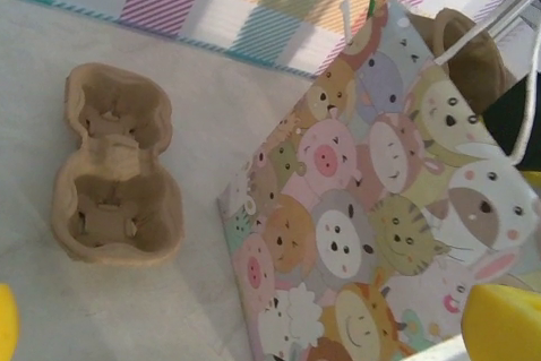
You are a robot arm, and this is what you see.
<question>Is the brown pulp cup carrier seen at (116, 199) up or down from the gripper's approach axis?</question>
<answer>Down.</answer>
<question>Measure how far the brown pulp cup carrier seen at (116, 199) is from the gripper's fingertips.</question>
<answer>327 millimeters.</answer>
